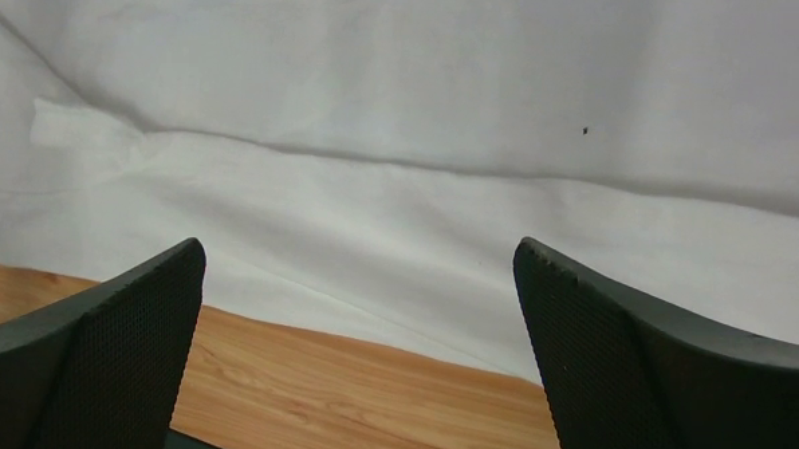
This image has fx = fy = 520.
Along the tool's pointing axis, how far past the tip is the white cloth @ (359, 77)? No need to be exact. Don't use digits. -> Fifteen centimetres.
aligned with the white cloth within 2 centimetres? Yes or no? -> No.
